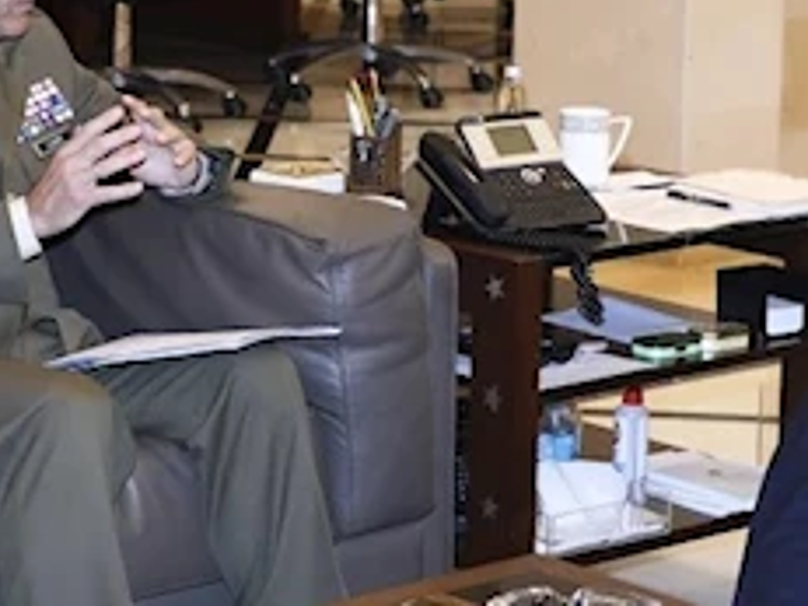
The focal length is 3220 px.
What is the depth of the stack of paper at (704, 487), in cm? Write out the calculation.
Edge pixels: (647, 468), (757, 498)
Actual size across the view ≈ 17.8 cm
Size in pixels = √((757 - 647)² + (498 - 468)²) = 114 px
Distance from the camera = focal length · actual size / size in pixels = 3220 · 17.8 / 114 = 502.8 cm
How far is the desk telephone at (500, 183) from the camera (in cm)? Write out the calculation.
Edge pixels: (420, 138), (606, 221)
Actual size across the view ≈ 30.4 cm
Size in pixels = √((606 - 420)² + (221 - 138)²) = 204 px
Distance from the camera = focal length · actual size / size in pixels = 3220 · 30.4 / 204 = 479.8 cm
